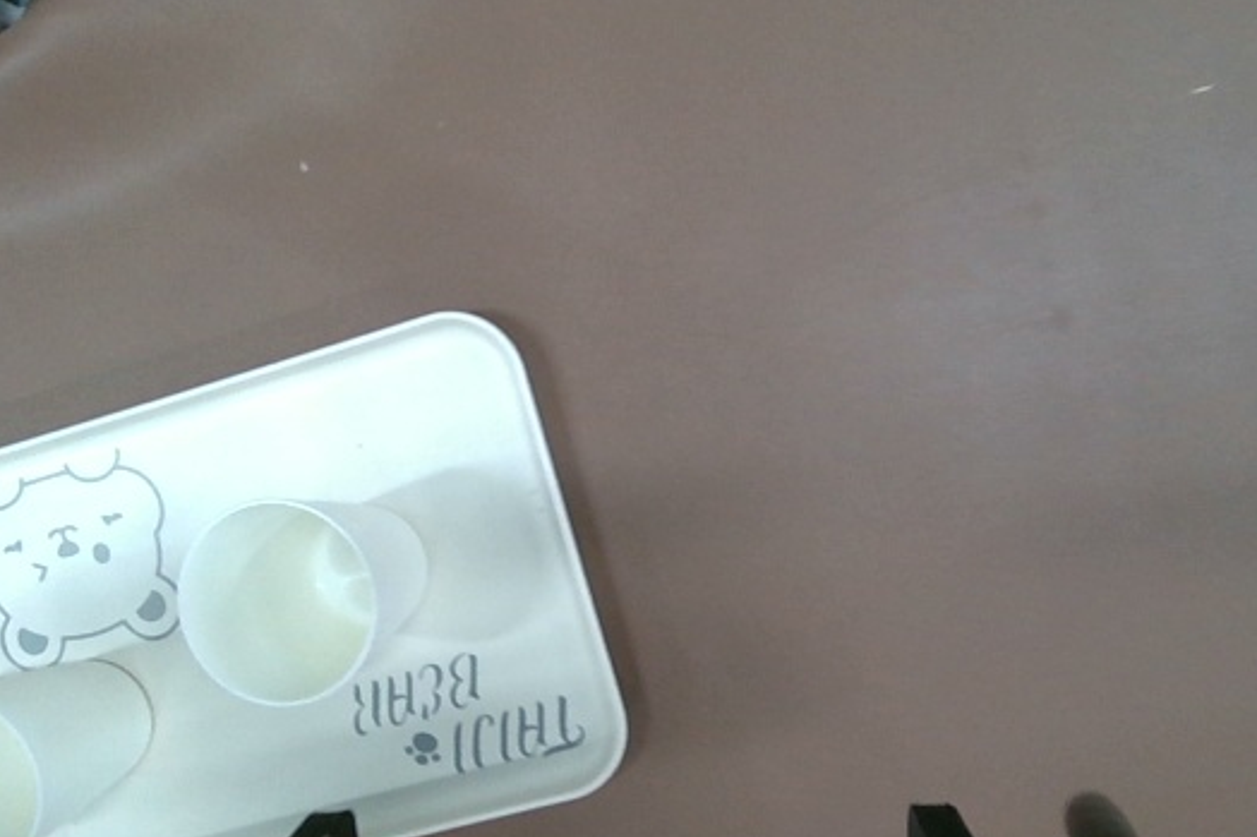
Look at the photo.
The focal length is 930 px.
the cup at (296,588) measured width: 0.093 m
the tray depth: 0.434 m
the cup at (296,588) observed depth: 0.405 m
